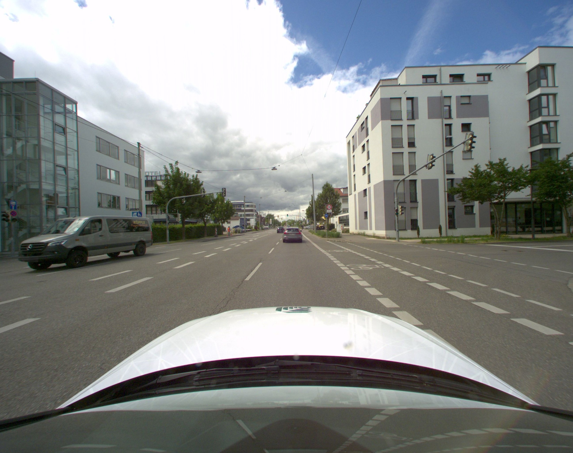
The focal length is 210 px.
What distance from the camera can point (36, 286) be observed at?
6.03 metres

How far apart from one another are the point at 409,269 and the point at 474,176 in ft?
60.6

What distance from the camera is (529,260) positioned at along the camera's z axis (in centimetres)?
845

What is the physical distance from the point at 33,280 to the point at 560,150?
4097 cm

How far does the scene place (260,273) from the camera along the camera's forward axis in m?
6.96

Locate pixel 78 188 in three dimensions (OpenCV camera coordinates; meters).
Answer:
(-20.72, -3.51, 20.95)

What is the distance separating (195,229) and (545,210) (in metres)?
45.6

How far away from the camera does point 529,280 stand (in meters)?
5.55

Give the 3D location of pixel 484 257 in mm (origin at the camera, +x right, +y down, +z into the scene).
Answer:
(8417, 1383, 9303)

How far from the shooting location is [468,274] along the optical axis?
6258 millimetres

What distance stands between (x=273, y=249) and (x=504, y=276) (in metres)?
10.6

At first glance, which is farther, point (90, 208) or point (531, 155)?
point (90, 208)

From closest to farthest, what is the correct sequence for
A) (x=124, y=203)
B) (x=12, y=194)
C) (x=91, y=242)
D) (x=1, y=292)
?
(x=1, y=292) → (x=91, y=242) → (x=12, y=194) → (x=124, y=203)

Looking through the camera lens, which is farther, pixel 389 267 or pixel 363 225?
pixel 363 225

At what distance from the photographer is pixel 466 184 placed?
1752 centimetres

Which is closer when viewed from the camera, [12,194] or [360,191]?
[12,194]

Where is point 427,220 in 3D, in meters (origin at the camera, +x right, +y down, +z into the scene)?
(14.21, -0.48, 22.22)

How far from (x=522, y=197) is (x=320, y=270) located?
26.3 m

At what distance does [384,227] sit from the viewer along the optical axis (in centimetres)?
2232

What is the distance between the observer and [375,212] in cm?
2474

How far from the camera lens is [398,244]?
1585cm

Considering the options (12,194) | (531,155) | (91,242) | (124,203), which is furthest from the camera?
(124,203)

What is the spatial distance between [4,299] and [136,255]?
9005 millimetres
